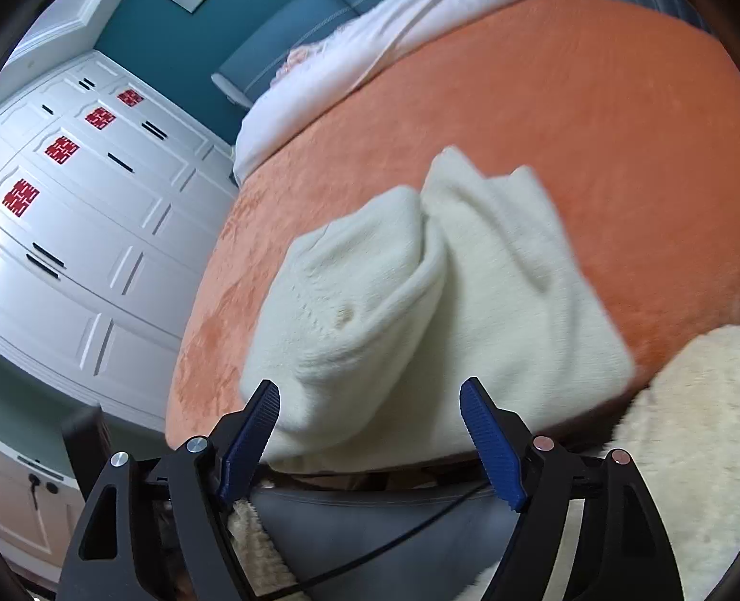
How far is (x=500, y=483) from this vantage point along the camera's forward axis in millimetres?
68

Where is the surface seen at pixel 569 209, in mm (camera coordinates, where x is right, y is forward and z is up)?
(172, 204, 80)

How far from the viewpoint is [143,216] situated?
3.854ft

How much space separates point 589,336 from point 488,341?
0.07 meters

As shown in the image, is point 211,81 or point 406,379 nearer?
point 406,379

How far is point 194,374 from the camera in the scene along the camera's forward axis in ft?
1.67

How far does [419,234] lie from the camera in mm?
217

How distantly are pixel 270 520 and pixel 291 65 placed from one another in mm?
1865

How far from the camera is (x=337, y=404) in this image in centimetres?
17.8

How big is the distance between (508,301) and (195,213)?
5.968ft

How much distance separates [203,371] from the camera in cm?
48.6

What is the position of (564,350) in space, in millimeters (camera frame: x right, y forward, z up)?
(113, 143, -28)

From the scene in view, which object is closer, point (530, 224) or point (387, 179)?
point (530, 224)

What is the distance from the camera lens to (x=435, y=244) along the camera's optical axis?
0.686 feet

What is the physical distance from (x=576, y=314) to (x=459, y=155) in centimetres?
20.5

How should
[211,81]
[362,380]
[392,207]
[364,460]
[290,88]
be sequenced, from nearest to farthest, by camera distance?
[362,380]
[364,460]
[392,207]
[290,88]
[211,81]

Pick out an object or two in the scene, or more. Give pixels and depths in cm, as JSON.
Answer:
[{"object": "sweater", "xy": [415, 299], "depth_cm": 18.1}]

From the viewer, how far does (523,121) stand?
0.28 metres
